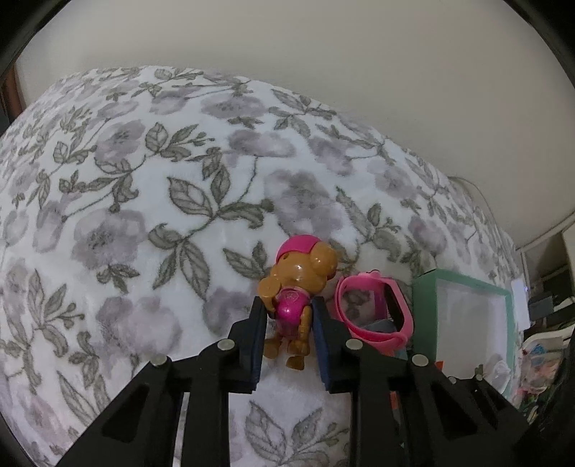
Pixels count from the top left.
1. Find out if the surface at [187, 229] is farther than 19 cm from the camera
No
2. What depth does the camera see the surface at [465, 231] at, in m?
0.253
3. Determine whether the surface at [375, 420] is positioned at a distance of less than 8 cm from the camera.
Yes
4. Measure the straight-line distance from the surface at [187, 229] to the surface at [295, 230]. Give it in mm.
83
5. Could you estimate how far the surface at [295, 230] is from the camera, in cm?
17.3
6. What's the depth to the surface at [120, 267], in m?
0.125
